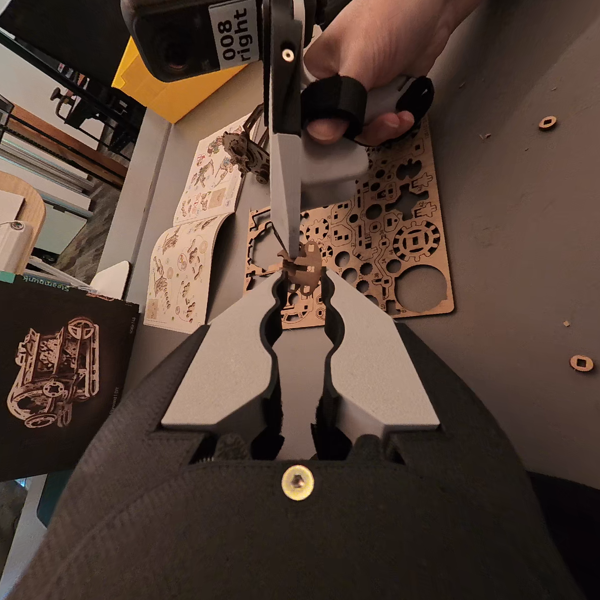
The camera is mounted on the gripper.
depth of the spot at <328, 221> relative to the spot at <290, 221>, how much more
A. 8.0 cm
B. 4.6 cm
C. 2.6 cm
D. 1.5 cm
A
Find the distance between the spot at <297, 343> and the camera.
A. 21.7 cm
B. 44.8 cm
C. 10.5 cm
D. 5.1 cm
A
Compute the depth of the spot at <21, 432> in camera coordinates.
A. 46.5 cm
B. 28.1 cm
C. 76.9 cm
B
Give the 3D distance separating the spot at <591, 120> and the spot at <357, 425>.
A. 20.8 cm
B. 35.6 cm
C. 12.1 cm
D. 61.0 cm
A
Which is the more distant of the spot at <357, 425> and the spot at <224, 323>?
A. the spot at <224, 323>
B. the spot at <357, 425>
A
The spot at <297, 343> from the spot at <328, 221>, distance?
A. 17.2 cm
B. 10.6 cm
B
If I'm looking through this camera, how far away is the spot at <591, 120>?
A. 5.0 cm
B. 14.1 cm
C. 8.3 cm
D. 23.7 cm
B
